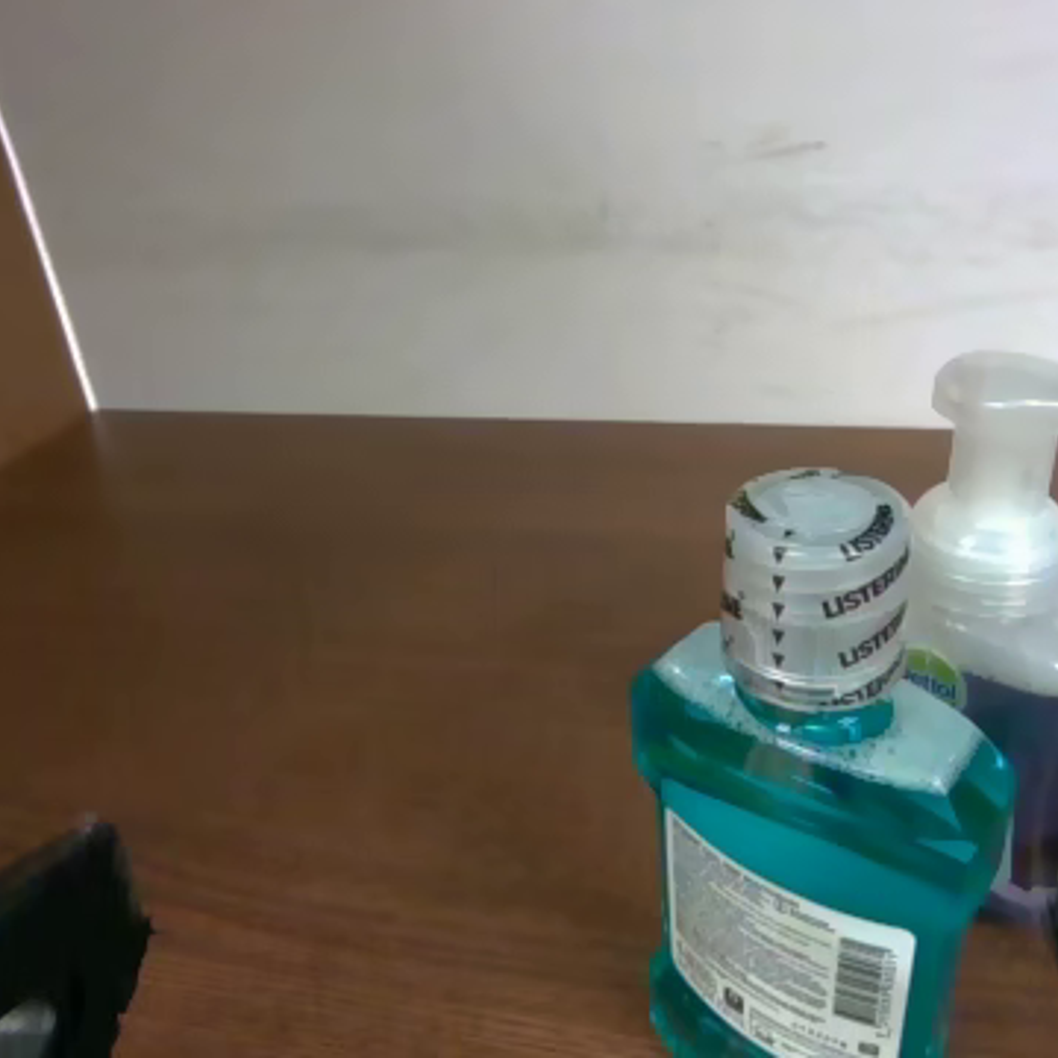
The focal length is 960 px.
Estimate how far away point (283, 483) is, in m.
0.594
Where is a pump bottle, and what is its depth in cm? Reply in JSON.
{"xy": [1024, 650], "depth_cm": 23.8}
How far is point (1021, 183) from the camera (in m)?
0.523
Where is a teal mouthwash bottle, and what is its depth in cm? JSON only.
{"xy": [833, 783], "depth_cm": 16.6}
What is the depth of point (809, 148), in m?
0.536
